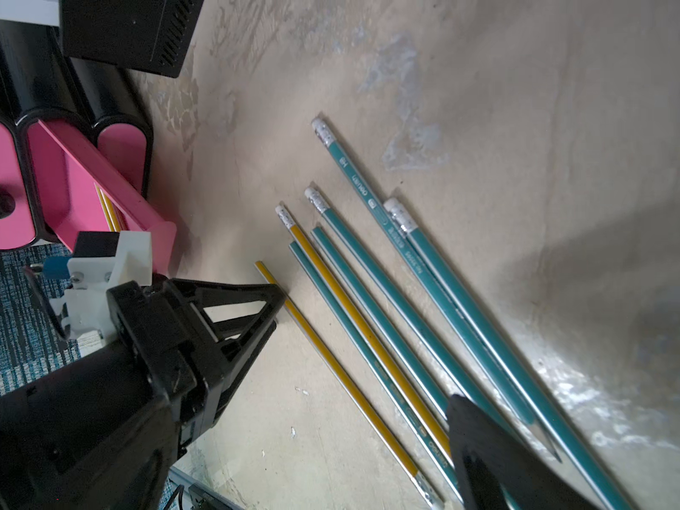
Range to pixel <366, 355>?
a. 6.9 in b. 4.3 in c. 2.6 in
a
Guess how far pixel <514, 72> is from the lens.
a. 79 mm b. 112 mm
b
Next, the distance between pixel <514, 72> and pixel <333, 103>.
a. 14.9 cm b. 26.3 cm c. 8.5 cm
c
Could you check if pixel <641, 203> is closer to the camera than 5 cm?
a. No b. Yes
a
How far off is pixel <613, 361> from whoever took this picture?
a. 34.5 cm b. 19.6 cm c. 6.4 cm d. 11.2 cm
d
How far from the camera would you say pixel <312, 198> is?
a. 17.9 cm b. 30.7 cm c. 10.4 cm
a
